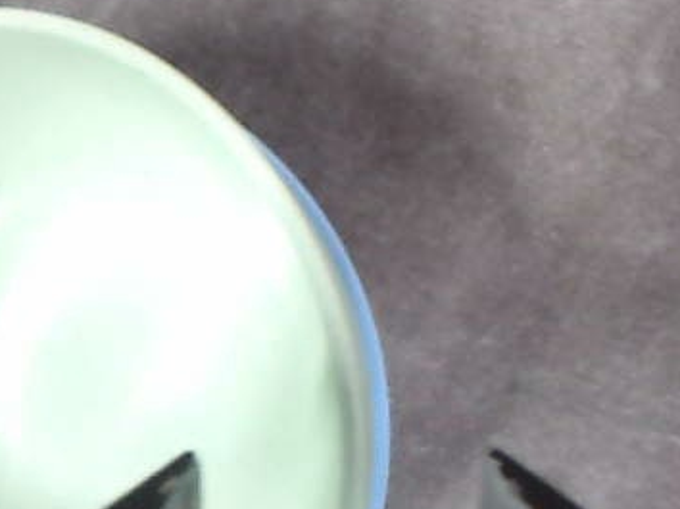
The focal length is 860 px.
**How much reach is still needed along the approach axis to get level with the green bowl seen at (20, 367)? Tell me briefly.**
Around 6.2 cm to go.

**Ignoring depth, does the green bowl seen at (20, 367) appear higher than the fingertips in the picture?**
Yes.

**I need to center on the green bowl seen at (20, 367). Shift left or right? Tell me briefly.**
Confirmed: left.

